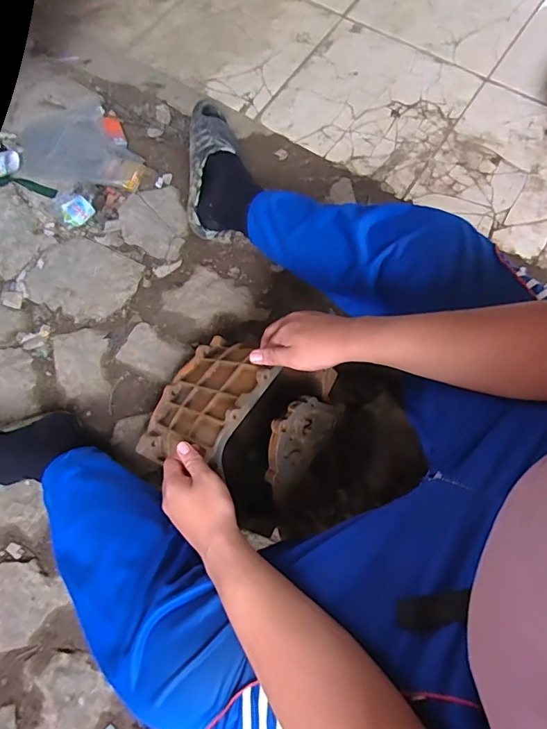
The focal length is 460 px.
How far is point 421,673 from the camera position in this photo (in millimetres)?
401

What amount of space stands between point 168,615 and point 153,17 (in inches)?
53.84

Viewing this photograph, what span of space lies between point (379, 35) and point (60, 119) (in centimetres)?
80.9

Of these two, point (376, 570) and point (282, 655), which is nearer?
point (282, 655)

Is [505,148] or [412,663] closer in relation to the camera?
[412,663]

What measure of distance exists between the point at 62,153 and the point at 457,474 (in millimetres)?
1076

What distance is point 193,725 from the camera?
17.82 inches

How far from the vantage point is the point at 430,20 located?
115.2cm

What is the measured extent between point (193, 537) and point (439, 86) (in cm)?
114.4

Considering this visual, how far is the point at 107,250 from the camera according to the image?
100.6 centimetres

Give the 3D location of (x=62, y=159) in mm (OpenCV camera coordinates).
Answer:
(-487, -473, 1055)

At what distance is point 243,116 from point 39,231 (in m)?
0.540

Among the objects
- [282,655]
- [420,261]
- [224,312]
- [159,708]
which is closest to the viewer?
[282,655]

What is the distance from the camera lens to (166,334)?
93.2 centimetres

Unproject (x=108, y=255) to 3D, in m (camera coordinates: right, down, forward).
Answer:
(-0.361, -0.240, 1.002)

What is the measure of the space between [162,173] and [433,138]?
63.6cm

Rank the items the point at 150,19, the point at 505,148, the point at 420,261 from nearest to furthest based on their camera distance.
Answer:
the point at 420,261
the point at 505,148
the point at 150,19

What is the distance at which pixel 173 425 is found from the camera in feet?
2.332

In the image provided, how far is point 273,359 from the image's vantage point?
0.591m

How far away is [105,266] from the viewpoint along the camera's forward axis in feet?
3.258

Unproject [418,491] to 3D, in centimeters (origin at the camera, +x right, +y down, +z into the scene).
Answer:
(16.2, 14.1, 50.9)

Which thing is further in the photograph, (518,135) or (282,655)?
(518,135)

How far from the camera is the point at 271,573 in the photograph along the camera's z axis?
0.468 meters
